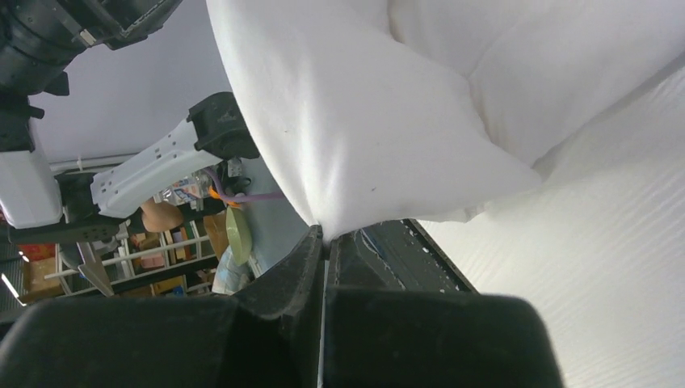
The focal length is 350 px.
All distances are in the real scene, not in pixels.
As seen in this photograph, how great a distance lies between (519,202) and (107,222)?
21.56 inches

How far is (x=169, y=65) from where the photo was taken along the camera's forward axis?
0.696 m

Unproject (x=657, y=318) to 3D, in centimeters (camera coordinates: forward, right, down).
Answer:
(19.8, 18.3, 7.3)

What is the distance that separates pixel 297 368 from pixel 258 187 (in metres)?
0.751

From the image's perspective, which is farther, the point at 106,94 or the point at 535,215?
the point at 106,94

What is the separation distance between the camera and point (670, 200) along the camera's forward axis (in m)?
0.183

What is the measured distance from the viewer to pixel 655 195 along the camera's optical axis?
18.8 cm

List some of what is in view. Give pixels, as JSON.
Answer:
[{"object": "shirt", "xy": [380, 105]}]

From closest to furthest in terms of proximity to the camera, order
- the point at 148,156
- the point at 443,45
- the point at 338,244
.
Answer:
the point at 338,244, the point at 443,45, the point at 148,156

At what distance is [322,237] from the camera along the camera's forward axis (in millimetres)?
127

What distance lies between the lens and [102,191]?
1.637 feet

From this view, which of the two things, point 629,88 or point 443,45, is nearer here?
point 629,88

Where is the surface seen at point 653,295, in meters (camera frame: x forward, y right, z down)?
(0.197, 0.181, 0.059)

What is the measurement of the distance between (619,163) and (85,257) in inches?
30.07

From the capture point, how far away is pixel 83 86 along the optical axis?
0.641 meters

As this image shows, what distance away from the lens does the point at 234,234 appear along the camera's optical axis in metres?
0.944

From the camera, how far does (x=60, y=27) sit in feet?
0.829

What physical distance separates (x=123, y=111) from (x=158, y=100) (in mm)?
71
